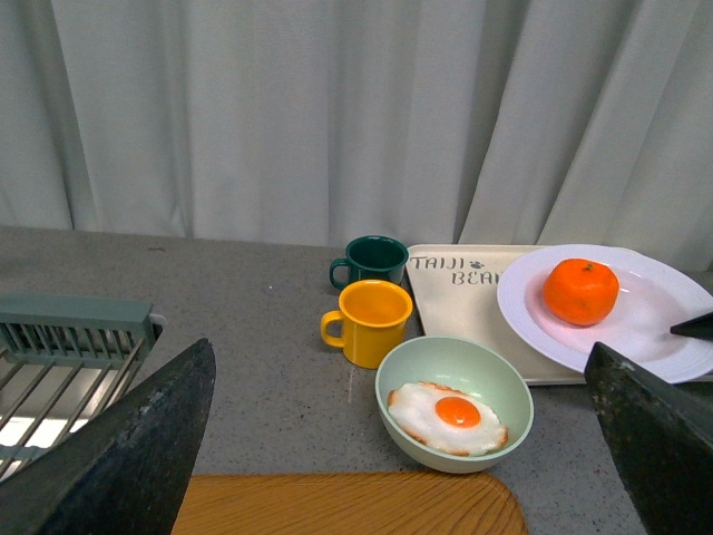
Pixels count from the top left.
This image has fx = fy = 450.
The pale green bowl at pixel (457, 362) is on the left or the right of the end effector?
right
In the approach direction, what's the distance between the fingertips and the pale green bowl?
about 25.5 centimeters
